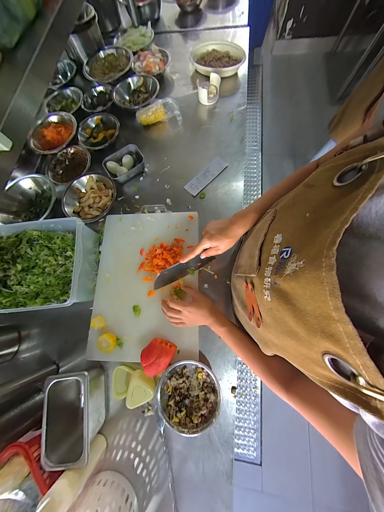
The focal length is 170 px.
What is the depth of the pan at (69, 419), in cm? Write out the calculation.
Edge pixels: (77, 372), (72, 468)
Real size ≈ 22.9 cm
Size in pixels = √((77 − 72)² + (468 − 372)²) = 96 px
Distance = focal length × real size / size in pixels = 170 × 22.9 / 96 = 40.6 cm
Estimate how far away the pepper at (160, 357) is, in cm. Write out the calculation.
Edge pixels: (169, 341), (146, 375)
Real size ≈ 10.6 cm
Size in pixels = √((169 − 146)² + (375 − 341)²) = 41 px
Distance = focal length × real size / size in pixels = 170 × 10.6 / 41 = 44.0 cm
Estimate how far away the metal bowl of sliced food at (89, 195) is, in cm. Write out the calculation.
Edge pixels: (62, 198), (115, 197)
Real size ≈ 18.2 cm
Size in pixels = √((115 − 62)² + (198 − 197)²) = 53 px
Distance = focal length × real size / size in pixels = 170 × 18.2 / 53 = 58.4 cm
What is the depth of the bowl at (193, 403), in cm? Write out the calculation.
Edge pixels: (189, 360), (189, 437)
Real size ≈ 19.1 cm
Size in pixels = 437 − 360 = 77 px
Distance = focal length × real size / size in pixels = 170 × 19.1 / 77 = 42.2 cm
